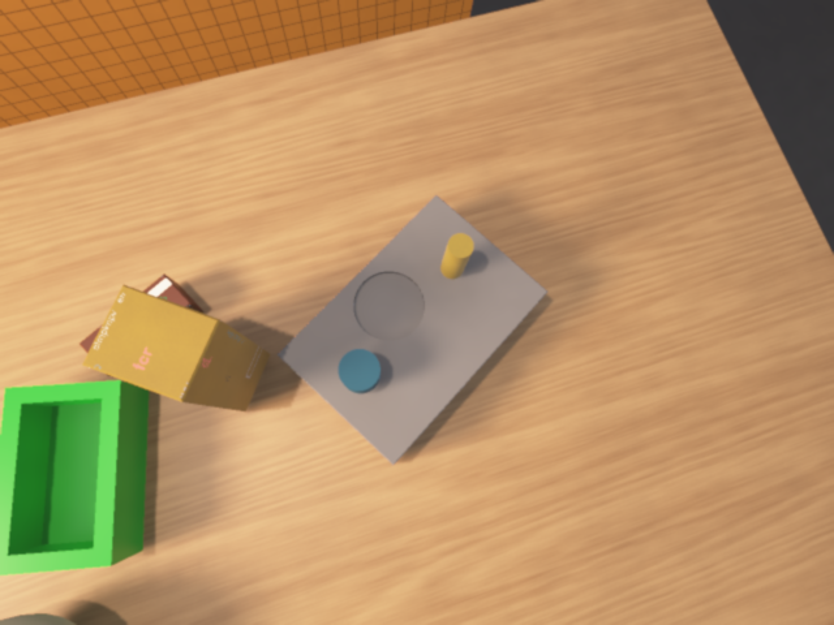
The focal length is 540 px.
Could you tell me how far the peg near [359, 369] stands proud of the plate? approximately 1.9 centimetres
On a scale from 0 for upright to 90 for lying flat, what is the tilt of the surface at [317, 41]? approximately 0 deg
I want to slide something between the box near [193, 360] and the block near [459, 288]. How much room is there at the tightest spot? approximately 1.0 centimetres
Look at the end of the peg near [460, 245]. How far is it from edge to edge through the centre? approximately 1.2 centimetres
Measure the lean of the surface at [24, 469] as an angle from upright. approximately 0 deg
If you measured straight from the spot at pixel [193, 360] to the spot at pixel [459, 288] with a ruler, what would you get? approximately 13.5 centimetres
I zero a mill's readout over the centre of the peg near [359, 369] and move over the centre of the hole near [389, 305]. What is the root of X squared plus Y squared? approximately 3.8 centimetres
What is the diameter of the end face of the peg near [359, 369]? approximately 2.0 centimetres
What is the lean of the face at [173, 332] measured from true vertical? approximately 90 deg
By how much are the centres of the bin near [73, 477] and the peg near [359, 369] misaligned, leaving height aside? approximately 14.7 centimetres
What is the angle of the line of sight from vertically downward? approximately 13 deg
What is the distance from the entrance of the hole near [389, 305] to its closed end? approximately 0.3 centimetres
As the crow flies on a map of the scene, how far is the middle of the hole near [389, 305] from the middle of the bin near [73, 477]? approximately 17.4 centimetres
